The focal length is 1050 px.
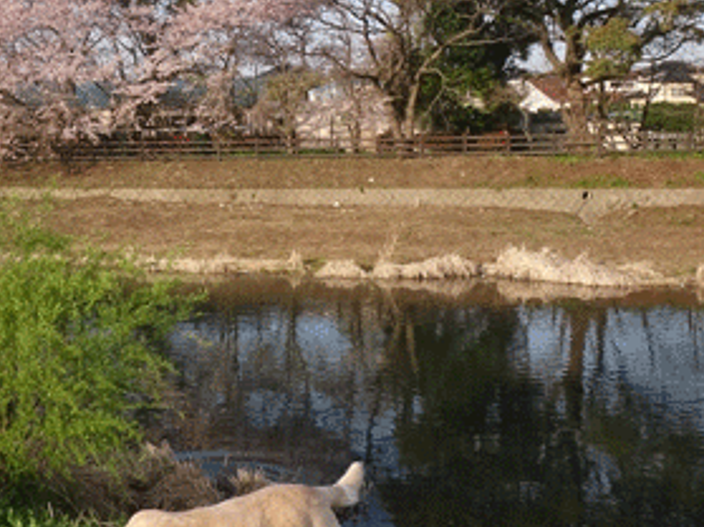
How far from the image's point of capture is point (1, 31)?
39262 mm

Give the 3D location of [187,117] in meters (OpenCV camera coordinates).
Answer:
(-6.57, -5.88, 41.53)

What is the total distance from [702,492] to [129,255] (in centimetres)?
679

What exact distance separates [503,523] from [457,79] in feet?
102

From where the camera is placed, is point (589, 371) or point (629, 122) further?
point (629, 122)

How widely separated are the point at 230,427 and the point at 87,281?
5.97 metres

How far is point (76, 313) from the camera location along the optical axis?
8269 millimetres

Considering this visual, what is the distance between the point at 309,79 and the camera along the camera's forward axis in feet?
128

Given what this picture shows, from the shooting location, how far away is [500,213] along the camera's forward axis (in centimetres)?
3156

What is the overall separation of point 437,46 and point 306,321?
20.1 metres

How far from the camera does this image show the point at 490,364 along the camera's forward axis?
18149mm

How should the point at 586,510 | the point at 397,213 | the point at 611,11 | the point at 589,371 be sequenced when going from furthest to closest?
1. the point at 611,11
2. the point at 397,213
3. the point at 589,371
4. the point at 586,510

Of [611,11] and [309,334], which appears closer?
[309,334]

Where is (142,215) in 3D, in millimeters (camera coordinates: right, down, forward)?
(-6683, -1521, 33054)

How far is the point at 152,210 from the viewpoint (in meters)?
33.4

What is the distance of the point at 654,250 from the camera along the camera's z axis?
93.0 ft

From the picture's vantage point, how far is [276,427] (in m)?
14.1

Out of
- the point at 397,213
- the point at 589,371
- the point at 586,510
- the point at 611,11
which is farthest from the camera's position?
the point at 611,11

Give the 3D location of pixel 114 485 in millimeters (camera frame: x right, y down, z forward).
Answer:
(-2158, 2018, 9516)

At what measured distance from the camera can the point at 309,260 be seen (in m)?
28.8

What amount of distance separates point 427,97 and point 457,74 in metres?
1.40

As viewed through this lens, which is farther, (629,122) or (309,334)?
(629,122)

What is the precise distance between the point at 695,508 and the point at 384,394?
17.6 ft
